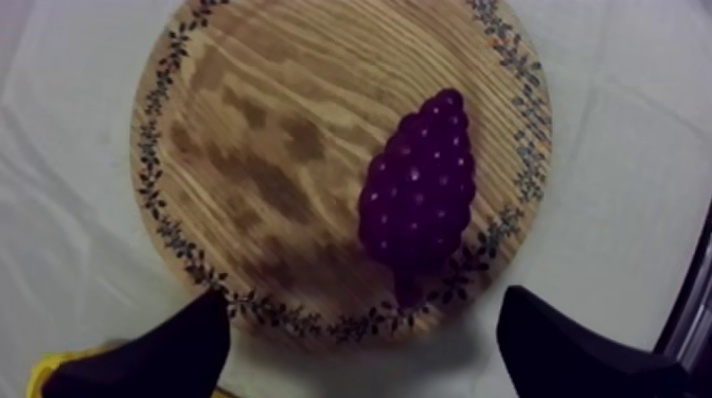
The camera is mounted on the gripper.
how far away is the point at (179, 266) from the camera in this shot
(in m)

Its depth is about 0.327 metres.

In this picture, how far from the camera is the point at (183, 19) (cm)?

The depth is 31.9 centimetres.

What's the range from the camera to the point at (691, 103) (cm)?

I'd estimate 24.3 centimetres.

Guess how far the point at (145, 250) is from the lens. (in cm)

Its depth is about 33.8 centimetres.

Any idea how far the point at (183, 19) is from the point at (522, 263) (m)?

It comes to 0.348 metres.

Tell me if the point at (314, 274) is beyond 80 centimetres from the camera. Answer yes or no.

No.

